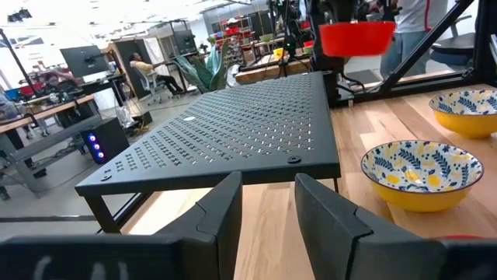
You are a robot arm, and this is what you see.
### sideways offset the patterned bowl seen at (423, 173) vs gripper
Reply in plain English.
I'd say 0.224 meters to the right.

### How far ahead along the tool axis is the patterned bowl seen at (423, 173) from the TCP? Reply in plain English.
0.208 meters or so.

